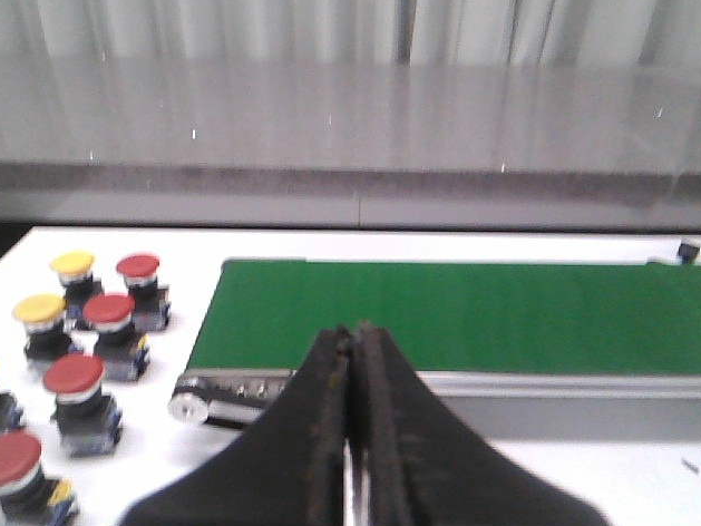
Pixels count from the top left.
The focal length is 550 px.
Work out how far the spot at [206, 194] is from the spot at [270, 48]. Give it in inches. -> 20.4in
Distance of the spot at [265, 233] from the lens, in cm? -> 69.4cm
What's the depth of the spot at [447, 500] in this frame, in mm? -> 61mm
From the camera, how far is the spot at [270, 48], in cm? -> 106.3cm
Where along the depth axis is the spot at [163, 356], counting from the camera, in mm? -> 503mm
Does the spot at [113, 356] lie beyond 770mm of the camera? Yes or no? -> No
